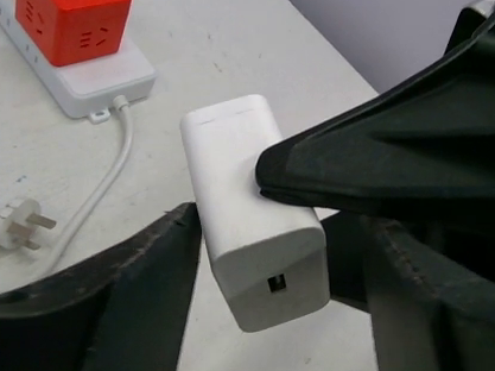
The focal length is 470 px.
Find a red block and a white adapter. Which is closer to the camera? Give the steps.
Red block: at (74, 2), depth ≈ 32.1 cm
White adapter: at (266, 246), depth ≈ 12.1 cm
Depths: 12.1 < 32.1
Answer: white adapter
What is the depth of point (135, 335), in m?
0.093
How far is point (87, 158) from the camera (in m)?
0.360
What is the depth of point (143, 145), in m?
0.391
